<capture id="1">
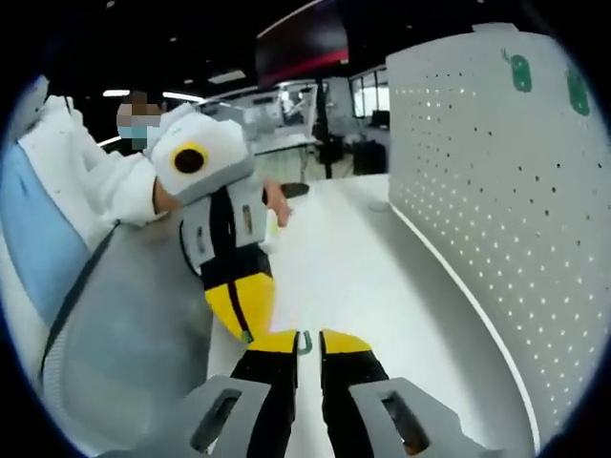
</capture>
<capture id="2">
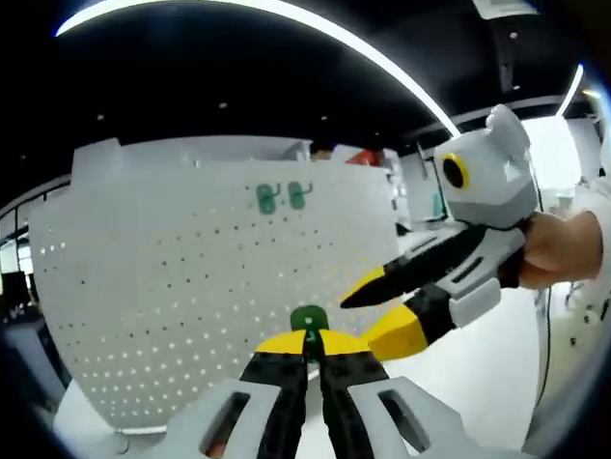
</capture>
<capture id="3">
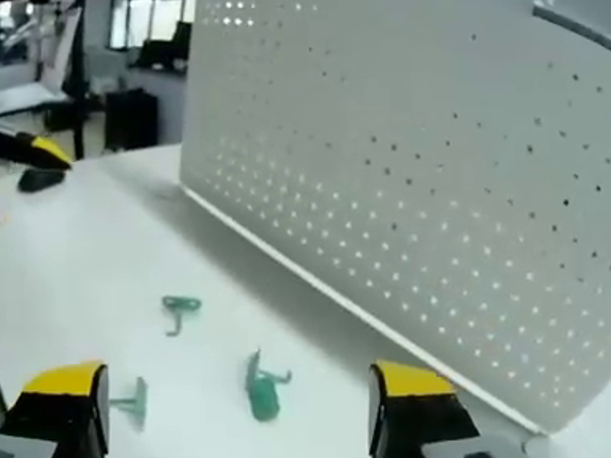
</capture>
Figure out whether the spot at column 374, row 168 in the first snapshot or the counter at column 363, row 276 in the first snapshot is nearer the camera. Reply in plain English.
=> The counter at column 363, row 276 in the first snapshot, I think.
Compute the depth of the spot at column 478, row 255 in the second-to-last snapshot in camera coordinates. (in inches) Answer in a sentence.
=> The depth is 3.6 inches.
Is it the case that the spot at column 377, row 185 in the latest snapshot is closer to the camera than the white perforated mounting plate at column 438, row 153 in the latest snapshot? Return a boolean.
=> false
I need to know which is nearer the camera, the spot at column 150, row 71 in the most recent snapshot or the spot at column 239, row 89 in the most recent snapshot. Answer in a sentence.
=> The spot at column 239, row 89 in the most recent snapshot is nearer the lens.
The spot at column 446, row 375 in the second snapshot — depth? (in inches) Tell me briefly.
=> Somewhere near 8.0 inches.
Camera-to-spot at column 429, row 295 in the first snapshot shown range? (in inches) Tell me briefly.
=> About 10.0 inches from the camera.
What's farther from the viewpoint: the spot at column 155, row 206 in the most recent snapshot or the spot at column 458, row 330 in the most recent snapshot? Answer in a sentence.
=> It would be the spot at column 155, row 206 in the most recent snapshot.
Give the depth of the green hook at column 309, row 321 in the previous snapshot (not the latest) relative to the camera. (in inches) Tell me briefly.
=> Estimated at 4.7 inches.
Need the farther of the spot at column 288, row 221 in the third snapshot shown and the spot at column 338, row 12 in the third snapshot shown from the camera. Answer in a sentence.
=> The spot at column 288, row 221 in the third snapshot shown is further.
